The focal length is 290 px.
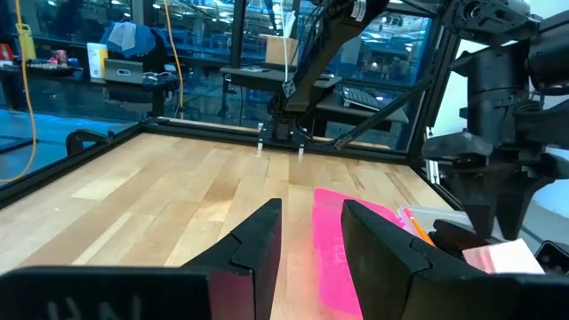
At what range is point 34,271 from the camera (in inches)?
1.36

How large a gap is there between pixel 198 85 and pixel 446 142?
3026 mm

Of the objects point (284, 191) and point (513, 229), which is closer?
point (513, 229)

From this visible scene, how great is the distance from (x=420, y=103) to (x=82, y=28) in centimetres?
325.9

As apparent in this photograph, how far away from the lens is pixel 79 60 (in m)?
1.960

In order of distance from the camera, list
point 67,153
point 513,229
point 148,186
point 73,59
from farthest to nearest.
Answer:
point 73,59 > point 67,153 > point 148,186 > point 513,229

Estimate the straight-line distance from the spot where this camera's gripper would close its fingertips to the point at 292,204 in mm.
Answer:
392

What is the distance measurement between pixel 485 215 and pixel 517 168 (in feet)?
0.211

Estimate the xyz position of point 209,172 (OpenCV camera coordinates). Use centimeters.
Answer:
(-15.7, 1.8, 58.0)

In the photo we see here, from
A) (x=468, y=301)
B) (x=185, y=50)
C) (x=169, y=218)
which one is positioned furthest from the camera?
(x=185, y=50)

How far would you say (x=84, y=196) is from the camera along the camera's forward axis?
435 mm

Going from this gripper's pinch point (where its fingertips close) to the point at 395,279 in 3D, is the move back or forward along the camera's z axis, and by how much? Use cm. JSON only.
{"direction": "back", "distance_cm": 4.5}

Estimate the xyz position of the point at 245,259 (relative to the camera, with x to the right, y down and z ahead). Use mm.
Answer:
(-9, 21, 62)

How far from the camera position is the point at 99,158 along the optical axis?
568 millimetres

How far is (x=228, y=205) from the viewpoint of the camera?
0.466m

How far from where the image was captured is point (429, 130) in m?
0.736

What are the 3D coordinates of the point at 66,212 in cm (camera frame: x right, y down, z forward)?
(-30.3, 6.9, 39.0)

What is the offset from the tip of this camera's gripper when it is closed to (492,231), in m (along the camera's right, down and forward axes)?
(0.201, 0.052, 0.184)

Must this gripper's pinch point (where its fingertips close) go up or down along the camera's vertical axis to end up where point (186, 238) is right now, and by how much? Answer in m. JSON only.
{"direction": "down", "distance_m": 0.080}

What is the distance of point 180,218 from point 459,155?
359 millimetres

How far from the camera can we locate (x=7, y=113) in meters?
2.805

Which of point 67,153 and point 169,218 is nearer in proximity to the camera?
point 169,218

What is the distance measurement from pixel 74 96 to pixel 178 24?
1176 mm

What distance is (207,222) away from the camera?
415 mm

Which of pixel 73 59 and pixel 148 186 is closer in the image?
pixel 148 186

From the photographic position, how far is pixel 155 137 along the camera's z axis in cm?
72.8

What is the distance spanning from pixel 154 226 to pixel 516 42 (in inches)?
19.21
